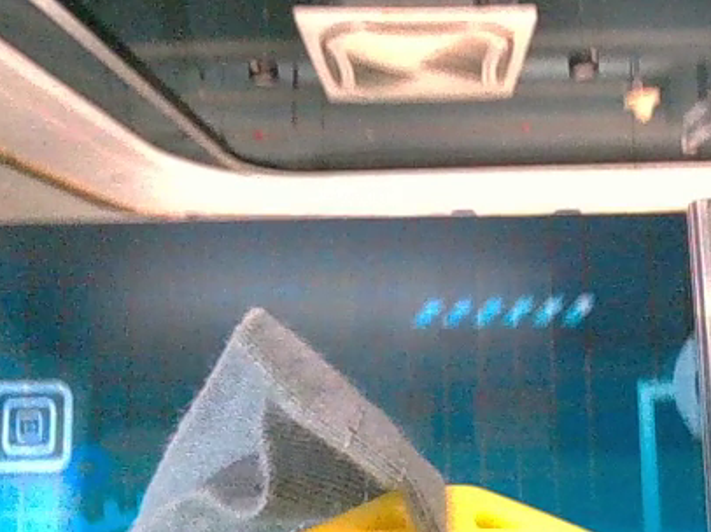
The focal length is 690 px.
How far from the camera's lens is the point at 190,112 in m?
3.605

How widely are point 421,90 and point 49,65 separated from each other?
1655 mm

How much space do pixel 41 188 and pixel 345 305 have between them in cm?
373.4

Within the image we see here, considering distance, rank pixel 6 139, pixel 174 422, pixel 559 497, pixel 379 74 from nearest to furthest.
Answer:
pixel 559 497, pixel 174 422, pixel 379 74, pixel 6 139

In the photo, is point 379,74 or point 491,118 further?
point 491,118

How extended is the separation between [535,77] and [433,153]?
28.33 inches

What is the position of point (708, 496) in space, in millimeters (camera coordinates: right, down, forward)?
(361, 237, 663)

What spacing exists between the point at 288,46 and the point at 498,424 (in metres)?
3.082

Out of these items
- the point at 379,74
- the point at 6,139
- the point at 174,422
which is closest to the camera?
the point at 174,422

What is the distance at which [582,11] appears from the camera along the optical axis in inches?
133.81

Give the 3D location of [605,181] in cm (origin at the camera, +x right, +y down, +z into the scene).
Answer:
(143.2, -48.8, 380.1)

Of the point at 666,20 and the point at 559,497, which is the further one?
the point at 666,20

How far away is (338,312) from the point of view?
73.9cm

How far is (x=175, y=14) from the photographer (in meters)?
3.405

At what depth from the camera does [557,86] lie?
3.880 meters

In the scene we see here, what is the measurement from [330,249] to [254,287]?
0.297 feet

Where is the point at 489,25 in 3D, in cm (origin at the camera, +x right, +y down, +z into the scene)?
(54.0, -96.8, 270.8)

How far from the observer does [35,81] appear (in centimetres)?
309.5

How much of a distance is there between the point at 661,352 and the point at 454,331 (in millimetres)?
220

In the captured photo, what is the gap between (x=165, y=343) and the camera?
75.8 cm

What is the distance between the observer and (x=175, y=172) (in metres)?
3.993

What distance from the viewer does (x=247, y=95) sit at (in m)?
3.837
